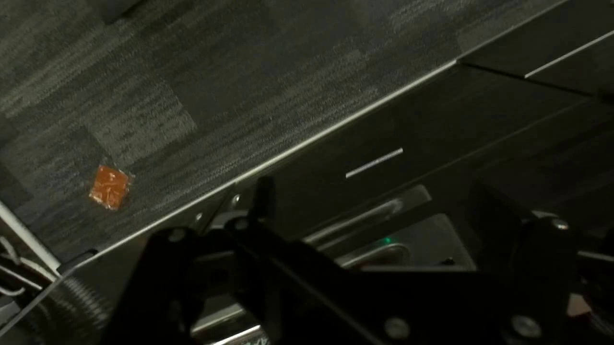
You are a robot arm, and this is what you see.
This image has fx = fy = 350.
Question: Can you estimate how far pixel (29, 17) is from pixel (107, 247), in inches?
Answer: Around 28.3 in

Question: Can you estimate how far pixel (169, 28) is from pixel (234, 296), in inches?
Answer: Around 38.7 in

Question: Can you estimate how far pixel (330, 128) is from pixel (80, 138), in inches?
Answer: Around 29.7 in

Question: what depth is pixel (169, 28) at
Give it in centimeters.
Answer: Around 93.1 cm

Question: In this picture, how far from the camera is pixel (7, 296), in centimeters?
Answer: Around 120.7 cm

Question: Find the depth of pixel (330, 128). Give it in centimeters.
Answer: Around 98.1 cm

